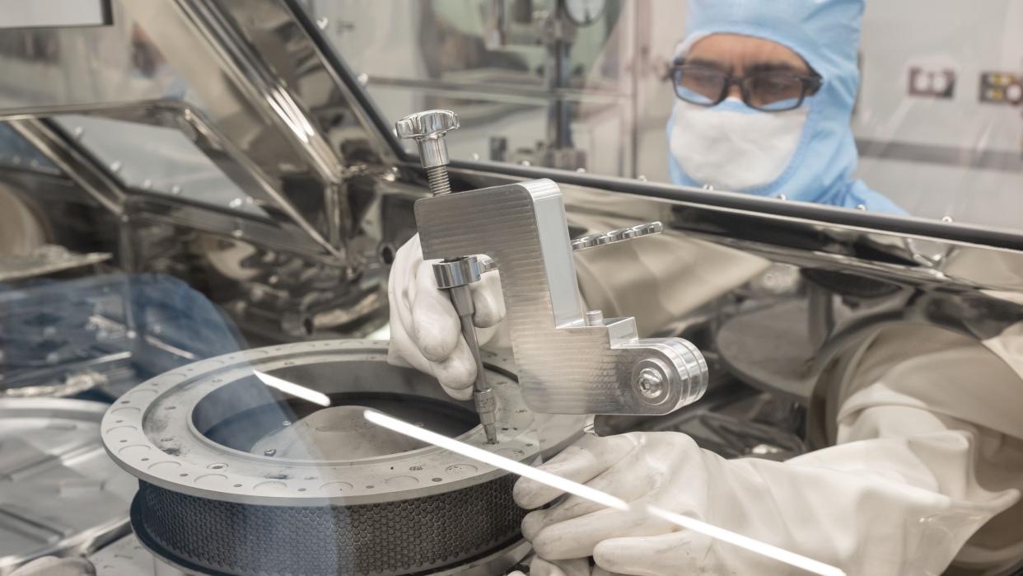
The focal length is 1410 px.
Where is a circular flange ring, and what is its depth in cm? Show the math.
Location: (307, 483)
Opposite edges: (102, 430), (577, 434)
Size in pixels = sqrt((577 - 102)**2 + (434 - 430)**2) = 475 px
Actual size ~ 30.2 cm
Distance = focal length * actual size / size in pixels = 1410 * 30.2 / 475 = 89.6 cm
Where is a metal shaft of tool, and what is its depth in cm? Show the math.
Location: (460, 295)
Opposite edges: (422, 114), (493, 442)
Size in pixels = sqrt((493 - 422)**2 + (442 - 114)**2) = 336 px
Actual size ~ 21.0 cm
Distance = focal length * actual size / size in pixels = 1410 * 21.0 / 336 = 88.1 cm
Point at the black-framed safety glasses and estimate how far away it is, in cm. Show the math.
Location: (748, 85)
Opposite edges: (672, 81), (815, 91)
Size in pixels = sqrt((815 - 672)**2 + (91 - 81)**2) = 143 px
Actual size ~ 14.4 cm
Distance = focal length * actual size / size in pixels = 1410 * 14.4 / 143 = 142.0 cm
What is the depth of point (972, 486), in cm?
103.3
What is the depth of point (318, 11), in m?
1.40
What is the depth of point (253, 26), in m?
1.36
